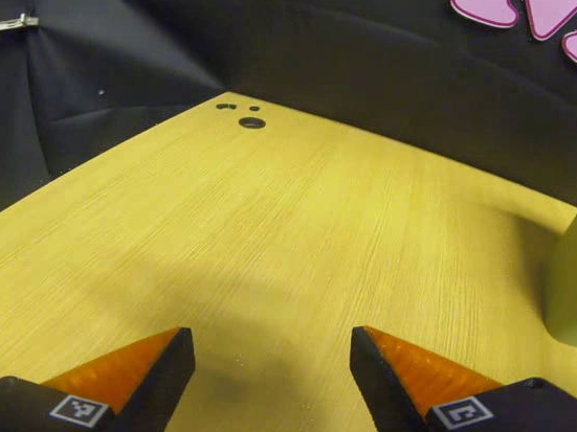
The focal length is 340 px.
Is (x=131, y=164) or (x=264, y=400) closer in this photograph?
(x=264, y=400)

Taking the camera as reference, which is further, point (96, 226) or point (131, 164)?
point (131, 164)

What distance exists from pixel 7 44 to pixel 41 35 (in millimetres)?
84

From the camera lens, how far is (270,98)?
0.676 metres

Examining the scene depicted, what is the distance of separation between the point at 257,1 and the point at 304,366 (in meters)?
0.647

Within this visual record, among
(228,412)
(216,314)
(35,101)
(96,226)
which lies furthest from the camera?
(35,101)

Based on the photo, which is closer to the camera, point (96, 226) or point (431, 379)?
point (431, 379)

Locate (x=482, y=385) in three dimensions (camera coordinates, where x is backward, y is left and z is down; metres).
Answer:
(-0.092, -0.070, 0.071)

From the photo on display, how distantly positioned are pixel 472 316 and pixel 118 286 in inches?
14.96

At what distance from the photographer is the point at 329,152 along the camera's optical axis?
0.586m

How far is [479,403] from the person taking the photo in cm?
7.5

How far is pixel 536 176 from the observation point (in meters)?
0.564

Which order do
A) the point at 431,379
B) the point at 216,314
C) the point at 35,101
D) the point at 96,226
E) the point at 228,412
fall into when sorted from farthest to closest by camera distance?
the point at 35,101, the point at 96,226, the point at 216,314, the point at 228,412, the point at 431,379

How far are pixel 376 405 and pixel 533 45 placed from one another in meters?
0.606

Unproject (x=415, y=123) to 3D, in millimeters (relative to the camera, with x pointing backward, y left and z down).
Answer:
(-599, -250, -198)

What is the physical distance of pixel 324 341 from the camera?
0.286 metres

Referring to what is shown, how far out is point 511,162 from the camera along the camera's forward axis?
56.9 cm

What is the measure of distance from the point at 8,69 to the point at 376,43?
0.753m

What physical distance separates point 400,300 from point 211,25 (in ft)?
2.140

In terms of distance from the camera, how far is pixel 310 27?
517mm

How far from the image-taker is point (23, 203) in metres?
0.335

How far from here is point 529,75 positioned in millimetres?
421

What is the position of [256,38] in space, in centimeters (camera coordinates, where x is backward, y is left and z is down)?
(-56.7, 5.9, -39.3)
